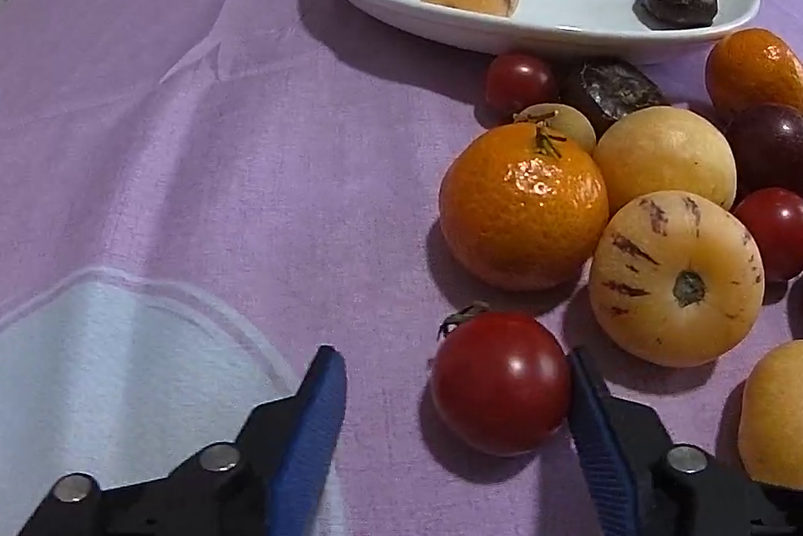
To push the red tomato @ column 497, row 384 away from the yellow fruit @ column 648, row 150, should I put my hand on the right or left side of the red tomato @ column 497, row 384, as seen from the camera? Right
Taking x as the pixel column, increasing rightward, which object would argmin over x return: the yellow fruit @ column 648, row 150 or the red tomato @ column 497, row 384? The red tomato
